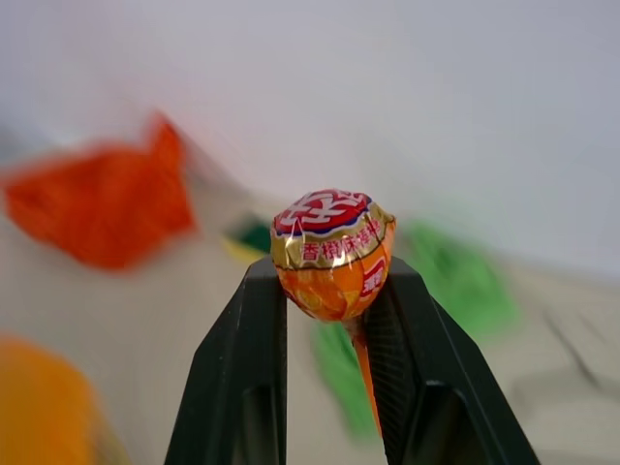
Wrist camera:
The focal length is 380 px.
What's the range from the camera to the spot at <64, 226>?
about 49.2 cm
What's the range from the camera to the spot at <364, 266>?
about 6.8 cm
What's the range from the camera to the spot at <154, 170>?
about 55.7 cm
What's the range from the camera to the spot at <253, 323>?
about 6.6 cm
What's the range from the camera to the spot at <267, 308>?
about 6.9 cm
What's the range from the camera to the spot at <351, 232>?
about 6.8 cm
